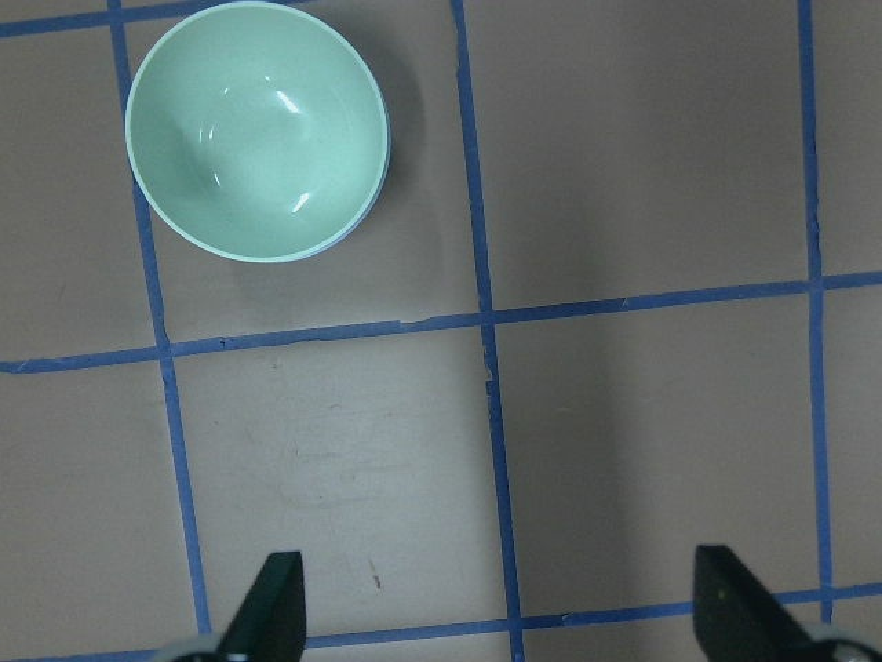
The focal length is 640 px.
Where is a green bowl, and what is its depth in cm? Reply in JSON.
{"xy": [258, 120], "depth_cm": 44.6}
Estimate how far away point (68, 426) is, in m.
0.485
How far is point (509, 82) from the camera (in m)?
0.453
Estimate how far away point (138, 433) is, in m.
0.485
